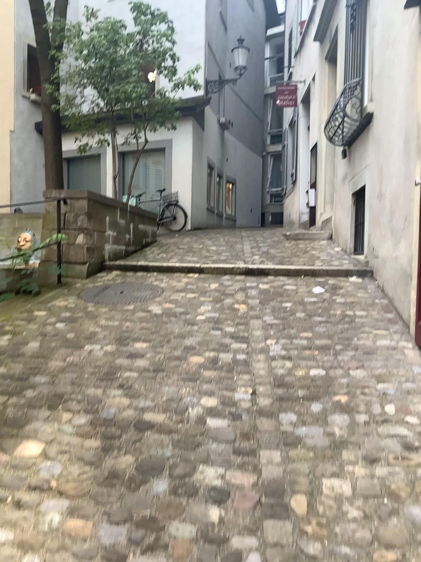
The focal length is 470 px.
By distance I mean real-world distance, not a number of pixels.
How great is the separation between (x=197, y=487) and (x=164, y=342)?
129 cm

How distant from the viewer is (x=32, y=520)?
4.92 ft

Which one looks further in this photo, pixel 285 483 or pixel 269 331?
pixel 269 331

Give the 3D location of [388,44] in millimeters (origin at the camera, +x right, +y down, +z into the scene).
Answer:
(1379, -1782, 3604)

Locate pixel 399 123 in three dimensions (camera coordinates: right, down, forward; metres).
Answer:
(1.53, -1.22, 3.76)

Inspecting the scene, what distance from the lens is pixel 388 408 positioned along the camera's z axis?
2.08 m

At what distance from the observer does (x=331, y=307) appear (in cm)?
352

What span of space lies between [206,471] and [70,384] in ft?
3.06

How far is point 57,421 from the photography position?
2.02m

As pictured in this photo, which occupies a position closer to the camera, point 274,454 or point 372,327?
point 274,454

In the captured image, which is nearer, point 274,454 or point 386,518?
point 386,518

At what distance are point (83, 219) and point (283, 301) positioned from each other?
2188mm

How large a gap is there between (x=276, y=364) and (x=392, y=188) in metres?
2.21

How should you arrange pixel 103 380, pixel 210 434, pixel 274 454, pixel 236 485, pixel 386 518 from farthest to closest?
pixel 103 380
pixel 210 434
pixel 274 454
pixel 236 485
pixel 386 518

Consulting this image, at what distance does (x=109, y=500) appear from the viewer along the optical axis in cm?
158

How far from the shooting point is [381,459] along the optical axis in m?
1.75

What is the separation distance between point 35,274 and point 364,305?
2.91m

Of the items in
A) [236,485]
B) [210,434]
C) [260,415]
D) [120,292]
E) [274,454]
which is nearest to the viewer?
[236,485]

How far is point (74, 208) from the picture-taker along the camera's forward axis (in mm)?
4633

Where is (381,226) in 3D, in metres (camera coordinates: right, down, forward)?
(1.54, -0.44, 4.18)

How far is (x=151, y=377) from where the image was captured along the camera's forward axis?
2.42m

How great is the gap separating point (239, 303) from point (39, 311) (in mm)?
1497

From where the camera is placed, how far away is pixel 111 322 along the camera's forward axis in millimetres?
3189
